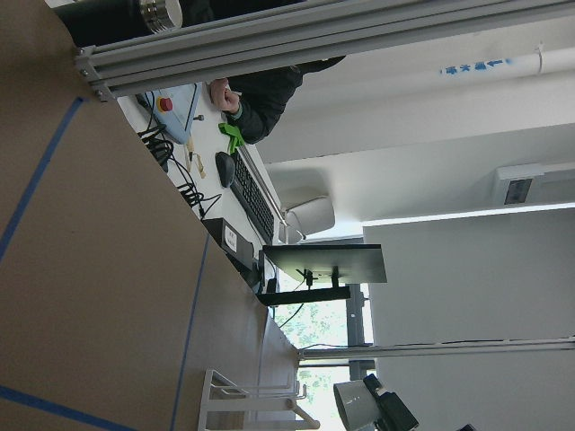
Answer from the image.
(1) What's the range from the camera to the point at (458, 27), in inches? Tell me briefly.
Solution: Looks like 19 inches.
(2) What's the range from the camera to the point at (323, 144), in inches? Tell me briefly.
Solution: Looks like 98 inches.
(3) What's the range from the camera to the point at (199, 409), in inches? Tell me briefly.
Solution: Looks like 30 inches.
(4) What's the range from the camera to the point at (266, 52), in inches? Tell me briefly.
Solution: Looks like 20 inches.
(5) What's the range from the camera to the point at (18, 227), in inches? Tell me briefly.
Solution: Looks like 17 inches.
